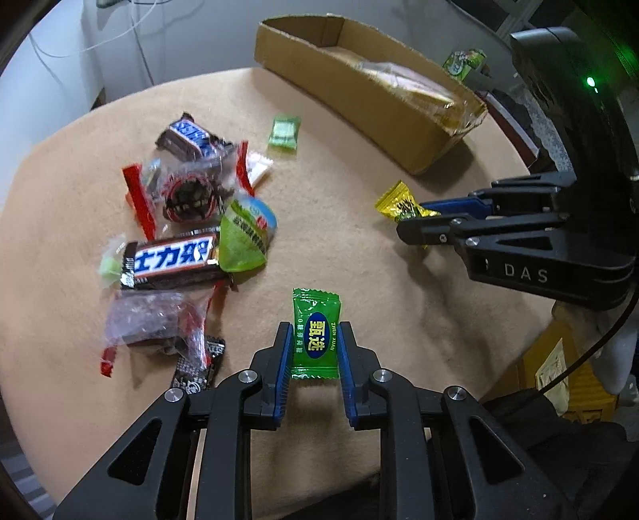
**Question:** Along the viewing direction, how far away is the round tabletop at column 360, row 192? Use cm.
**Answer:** around 18.7cm

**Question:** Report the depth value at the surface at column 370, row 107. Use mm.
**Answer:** around 177mm

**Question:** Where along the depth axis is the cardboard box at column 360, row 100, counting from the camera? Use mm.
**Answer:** around 179mm

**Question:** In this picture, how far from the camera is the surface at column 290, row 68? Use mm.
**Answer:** around 199mm

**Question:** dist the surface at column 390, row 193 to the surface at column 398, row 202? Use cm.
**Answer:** around 0.8cm

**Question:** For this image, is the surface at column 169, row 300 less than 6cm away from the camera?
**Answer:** no

